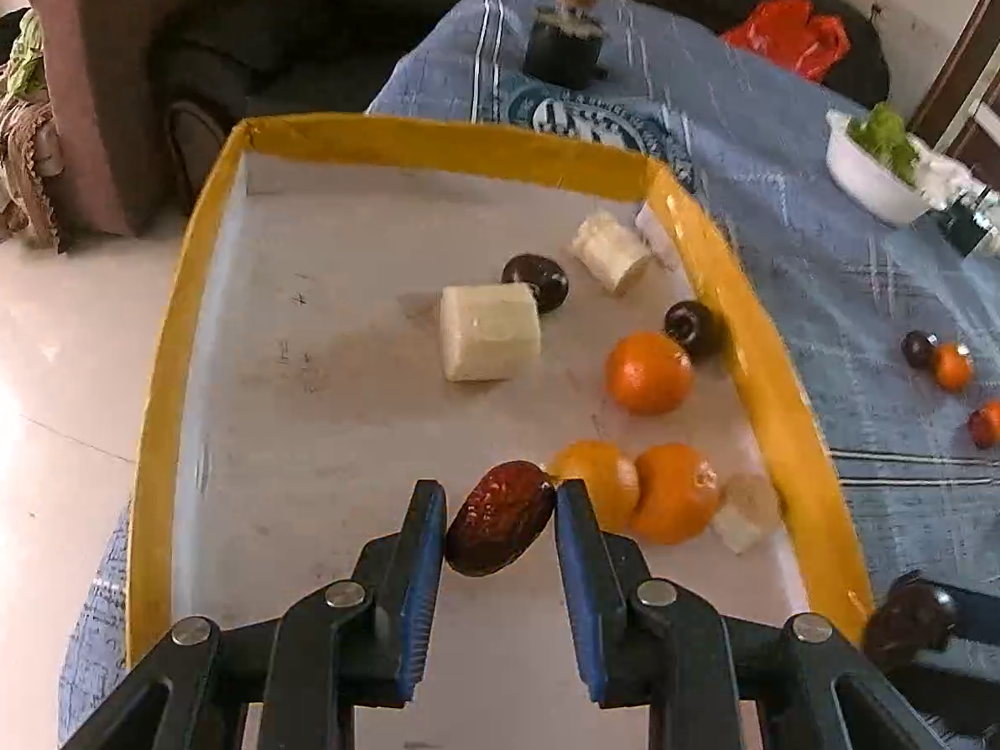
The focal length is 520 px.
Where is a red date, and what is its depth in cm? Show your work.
Position in the image: (500, 528)
Opposite edges: (458, 572), (540, 468)
Span in the image = sqrt((540 - 458)^2 + (572 - 468)^2) = 132 px
Real span: about 3.1 cm
Depth = focal length * real span / span in the image = 520 * 3.1 / 132 = 12.2 cm
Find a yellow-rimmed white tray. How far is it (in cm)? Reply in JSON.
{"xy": [336, 299], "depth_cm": 20.5}
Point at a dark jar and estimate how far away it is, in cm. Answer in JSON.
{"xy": [565, 44], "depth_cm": 34.8}
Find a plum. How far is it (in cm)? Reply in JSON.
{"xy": [919, 350], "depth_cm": 27.9}
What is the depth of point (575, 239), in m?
0.243
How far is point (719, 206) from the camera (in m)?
0.325
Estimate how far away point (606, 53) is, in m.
0.426
